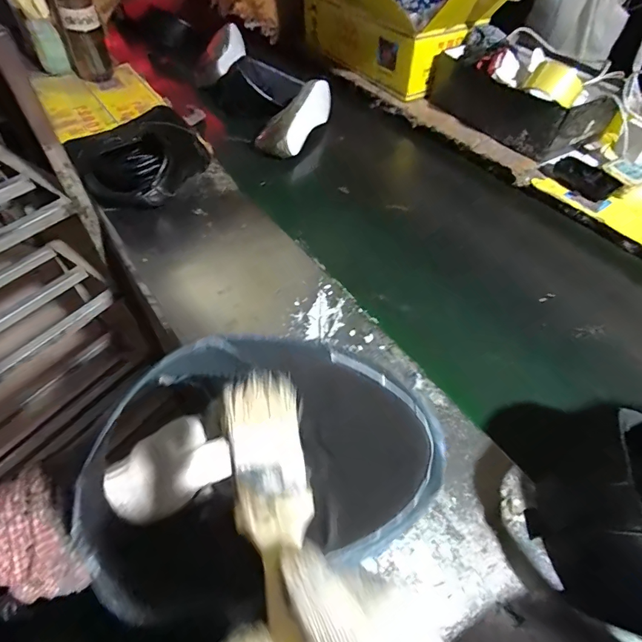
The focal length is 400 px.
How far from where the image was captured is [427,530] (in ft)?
1.221

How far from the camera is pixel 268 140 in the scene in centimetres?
77.4

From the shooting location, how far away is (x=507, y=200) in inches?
29.54

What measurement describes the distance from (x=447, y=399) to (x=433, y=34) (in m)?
0.773

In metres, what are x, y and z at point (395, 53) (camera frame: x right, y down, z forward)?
(0.164, -0.585, 0.880)

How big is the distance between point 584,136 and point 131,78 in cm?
98.5

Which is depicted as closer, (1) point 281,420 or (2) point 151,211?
(1) point 281,420

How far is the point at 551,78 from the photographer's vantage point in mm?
683

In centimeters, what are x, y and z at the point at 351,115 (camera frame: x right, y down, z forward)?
(7.0, -47.2, 92.5)

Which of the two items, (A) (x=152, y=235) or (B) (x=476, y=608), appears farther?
(A) (x=152, y=235)

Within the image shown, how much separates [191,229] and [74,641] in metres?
0.528

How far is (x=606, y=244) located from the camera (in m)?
0.663

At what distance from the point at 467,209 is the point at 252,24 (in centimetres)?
79.6

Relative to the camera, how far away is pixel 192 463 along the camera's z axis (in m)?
0.306

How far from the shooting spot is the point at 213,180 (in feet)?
2.268

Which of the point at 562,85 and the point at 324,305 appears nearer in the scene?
the point at 324,305

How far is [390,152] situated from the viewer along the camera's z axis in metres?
0.829

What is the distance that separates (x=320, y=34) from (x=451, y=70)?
1.379ft

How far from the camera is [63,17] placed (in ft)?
2.590

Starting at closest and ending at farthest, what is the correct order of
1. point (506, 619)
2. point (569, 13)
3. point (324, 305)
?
1. point (506, 619)
2. point (324, 305)
3. point (569, 13)

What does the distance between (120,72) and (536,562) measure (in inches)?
46.59

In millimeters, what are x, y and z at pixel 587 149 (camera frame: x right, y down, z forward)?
(541, -347, 815)

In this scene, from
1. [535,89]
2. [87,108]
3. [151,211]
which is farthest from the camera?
[87,108]
